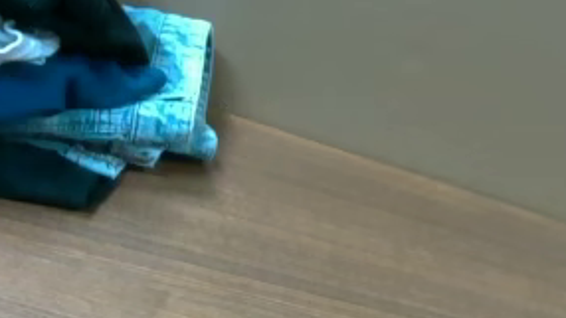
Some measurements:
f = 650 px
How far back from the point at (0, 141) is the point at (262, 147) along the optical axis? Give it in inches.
Approx. 6 inches.
